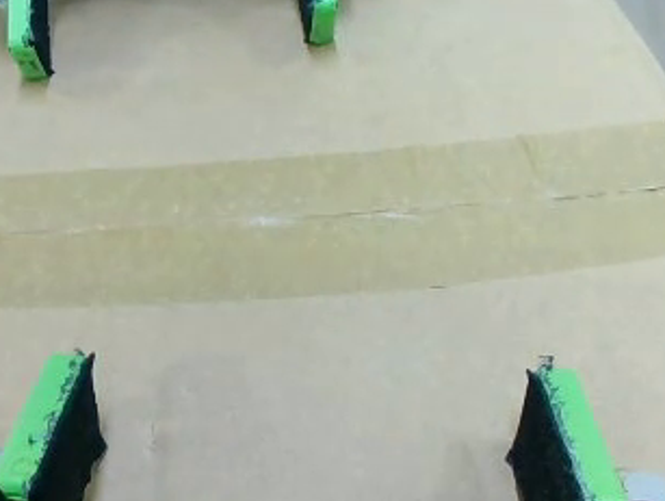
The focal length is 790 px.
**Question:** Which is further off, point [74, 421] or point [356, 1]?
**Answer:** I'd go with point [356, 1].

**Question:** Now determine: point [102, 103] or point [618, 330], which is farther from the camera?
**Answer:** Point [102, 103], I'd say.

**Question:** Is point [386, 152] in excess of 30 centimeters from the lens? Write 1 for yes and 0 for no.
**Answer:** 0

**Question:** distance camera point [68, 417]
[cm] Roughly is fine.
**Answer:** The camera is 12 centimeters from point [68, 417].

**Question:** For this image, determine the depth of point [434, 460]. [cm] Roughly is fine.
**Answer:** Estimated at 15 centimeters.

